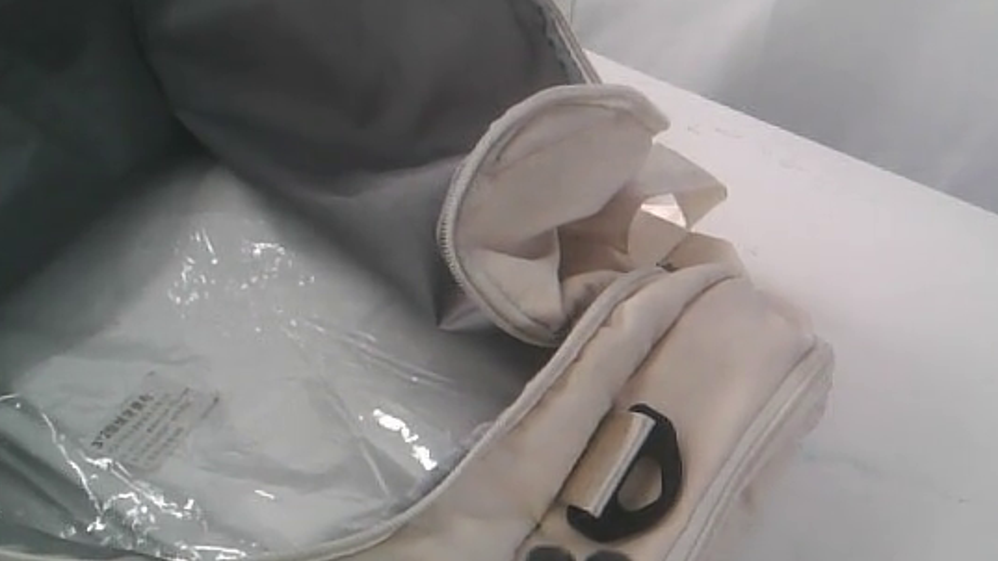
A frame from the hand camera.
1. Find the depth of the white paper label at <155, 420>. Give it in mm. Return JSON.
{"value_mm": 370}
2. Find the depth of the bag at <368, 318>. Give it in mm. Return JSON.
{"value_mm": 421}
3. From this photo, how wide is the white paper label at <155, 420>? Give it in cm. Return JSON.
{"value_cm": 4.0}
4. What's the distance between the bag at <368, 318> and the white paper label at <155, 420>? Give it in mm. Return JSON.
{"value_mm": 100}
